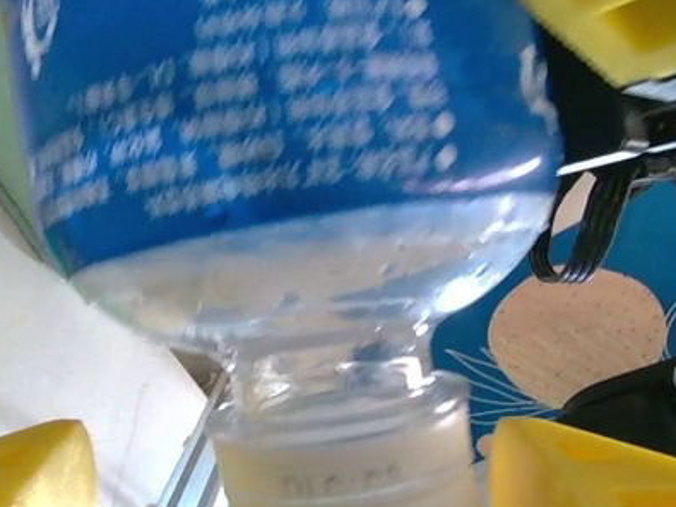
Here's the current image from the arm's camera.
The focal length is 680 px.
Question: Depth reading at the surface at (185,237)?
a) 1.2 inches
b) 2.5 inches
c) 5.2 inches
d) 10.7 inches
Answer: b

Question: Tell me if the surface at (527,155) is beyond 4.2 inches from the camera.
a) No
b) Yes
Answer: a

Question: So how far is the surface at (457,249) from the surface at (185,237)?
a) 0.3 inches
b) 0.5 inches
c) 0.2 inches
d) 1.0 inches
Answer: d

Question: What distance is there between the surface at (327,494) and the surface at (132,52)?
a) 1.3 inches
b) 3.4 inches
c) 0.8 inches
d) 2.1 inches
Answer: d

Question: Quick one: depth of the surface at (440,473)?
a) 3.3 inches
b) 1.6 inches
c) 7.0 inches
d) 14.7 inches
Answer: a

